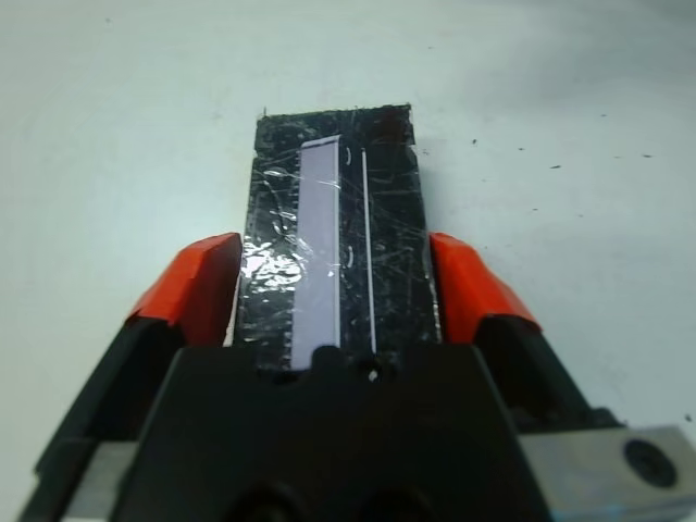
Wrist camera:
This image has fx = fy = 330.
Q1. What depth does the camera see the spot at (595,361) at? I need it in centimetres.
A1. 9.7 cm

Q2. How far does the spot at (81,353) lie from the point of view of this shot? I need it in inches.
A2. 4.3 in

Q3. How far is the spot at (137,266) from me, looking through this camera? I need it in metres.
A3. 0.119 m

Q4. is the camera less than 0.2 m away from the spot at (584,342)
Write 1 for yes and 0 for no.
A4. 1

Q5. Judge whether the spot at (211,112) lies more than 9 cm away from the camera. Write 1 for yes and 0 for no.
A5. 1

